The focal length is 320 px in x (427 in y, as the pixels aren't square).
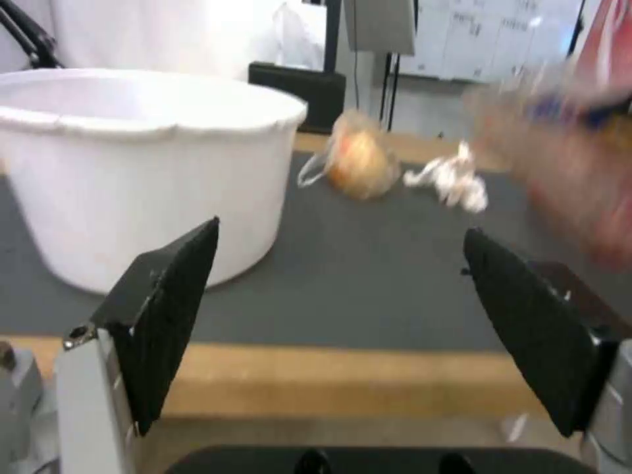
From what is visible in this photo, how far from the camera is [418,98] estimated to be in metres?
2.999

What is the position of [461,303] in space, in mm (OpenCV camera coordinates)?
(116, 39, 252)

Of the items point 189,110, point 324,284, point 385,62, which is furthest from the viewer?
point 385,62

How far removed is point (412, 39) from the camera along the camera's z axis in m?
1.684

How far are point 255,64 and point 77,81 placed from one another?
0.414m

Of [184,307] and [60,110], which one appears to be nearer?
[184,307]

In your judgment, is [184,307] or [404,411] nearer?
[184,307]

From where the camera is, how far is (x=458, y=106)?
3.059m

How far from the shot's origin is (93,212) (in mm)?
177

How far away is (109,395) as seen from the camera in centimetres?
6.3

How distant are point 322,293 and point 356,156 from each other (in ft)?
0.613

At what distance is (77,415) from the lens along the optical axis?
5.9cm

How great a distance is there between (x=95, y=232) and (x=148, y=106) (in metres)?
0.189

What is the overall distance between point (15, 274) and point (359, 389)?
0.781 feet

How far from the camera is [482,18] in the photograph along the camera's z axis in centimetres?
273.1

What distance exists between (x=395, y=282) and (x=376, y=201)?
0.148 m

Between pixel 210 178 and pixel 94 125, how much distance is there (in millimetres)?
59

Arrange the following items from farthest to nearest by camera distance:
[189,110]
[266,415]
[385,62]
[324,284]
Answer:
1. [385,62]
2. [189,110]
3. [324,284]
4. [266,415]

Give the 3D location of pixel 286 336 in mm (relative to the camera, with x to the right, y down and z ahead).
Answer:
(-19, 47, 204)

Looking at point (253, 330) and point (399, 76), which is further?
point (399, 76)

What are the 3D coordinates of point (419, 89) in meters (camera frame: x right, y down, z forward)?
(0.963, -1.028, 2.975)

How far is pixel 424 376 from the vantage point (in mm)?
192

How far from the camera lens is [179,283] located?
0.096m
